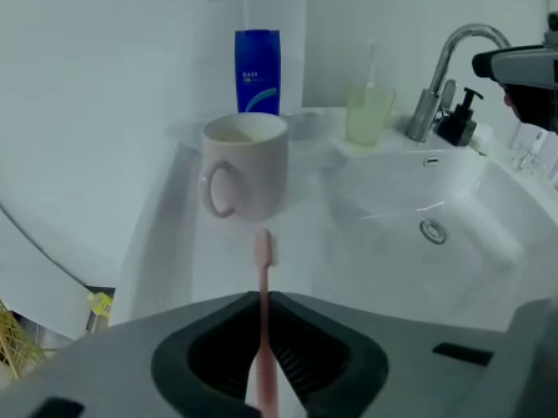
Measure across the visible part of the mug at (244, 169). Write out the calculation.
True span ≈ 11.8 cm
Edges: (244, 112), (244, 220)
Span in the image = 220 − 112 = 108 px
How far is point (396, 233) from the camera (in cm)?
32.6
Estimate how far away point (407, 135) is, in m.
0.342
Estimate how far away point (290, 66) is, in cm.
27.8
